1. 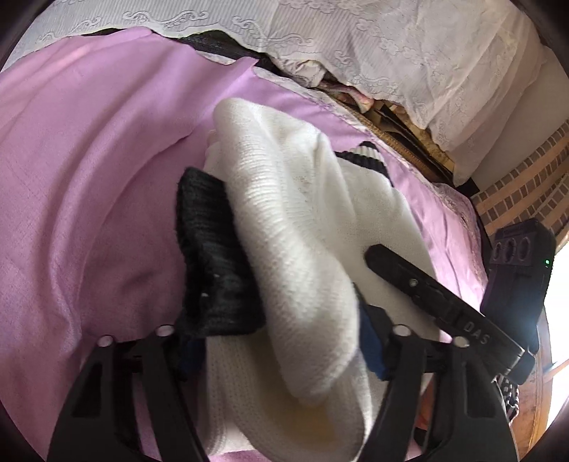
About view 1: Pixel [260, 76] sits 11 inches from the camera.
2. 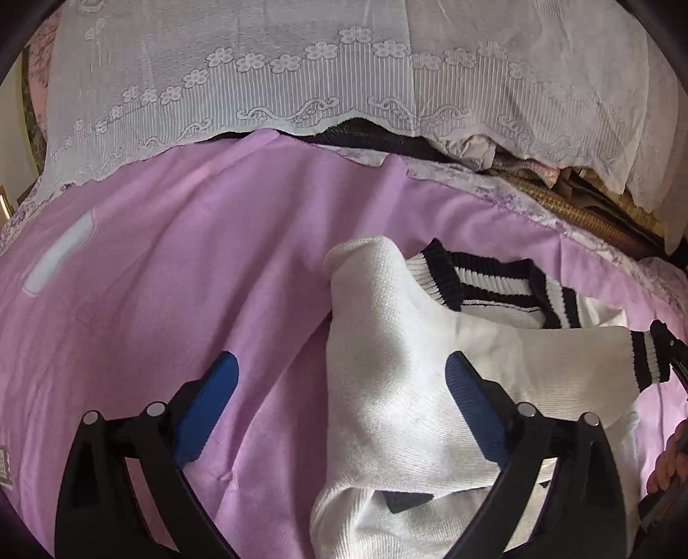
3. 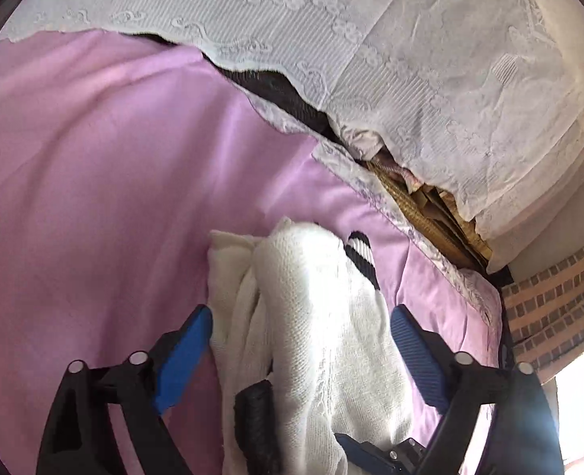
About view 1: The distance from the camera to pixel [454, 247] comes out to 17 inches.
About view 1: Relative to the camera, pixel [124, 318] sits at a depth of 3 inches.
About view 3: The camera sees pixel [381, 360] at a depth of 7 inches.
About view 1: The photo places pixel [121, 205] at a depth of 4 inches.
